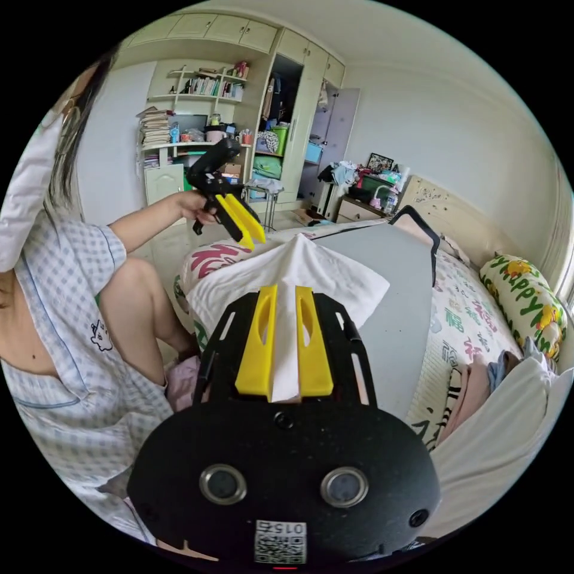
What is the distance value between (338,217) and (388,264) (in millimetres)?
1931

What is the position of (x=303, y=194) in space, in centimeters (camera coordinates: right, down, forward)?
(35.3, -208.9, 328.1)

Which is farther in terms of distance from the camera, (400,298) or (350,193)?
(350,193)

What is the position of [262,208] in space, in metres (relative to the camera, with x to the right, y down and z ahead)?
(-0.420, -1.387, 2.641)

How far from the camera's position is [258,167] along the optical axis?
2173mm

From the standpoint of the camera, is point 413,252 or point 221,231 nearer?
point 413,252

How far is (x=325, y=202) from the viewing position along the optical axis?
8.008 feet

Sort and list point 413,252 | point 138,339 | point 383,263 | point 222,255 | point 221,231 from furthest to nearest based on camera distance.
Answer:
point 221,231, point 413,252, point 383,263, point 222,255, point 138,339

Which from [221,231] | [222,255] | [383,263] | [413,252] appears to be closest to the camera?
[222,255]

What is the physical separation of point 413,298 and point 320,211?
245.9 cm

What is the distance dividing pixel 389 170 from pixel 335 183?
0.90m

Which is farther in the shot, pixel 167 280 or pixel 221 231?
pixel 221 231

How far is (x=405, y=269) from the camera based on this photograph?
68.1 cm

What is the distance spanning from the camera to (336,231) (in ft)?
3.02

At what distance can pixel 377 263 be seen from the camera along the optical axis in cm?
64.9

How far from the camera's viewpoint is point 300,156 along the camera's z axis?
2.31 meters

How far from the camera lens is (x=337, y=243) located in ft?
2.31

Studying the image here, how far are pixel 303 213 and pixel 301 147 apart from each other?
1.18 m

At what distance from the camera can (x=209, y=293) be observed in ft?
1.24

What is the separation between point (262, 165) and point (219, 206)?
8.728ft

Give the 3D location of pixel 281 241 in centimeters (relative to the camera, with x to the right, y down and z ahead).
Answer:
(-1.9, -18.5, 61.7)

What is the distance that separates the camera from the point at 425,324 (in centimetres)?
41.6

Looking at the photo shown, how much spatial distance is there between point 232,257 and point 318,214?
2417 mm
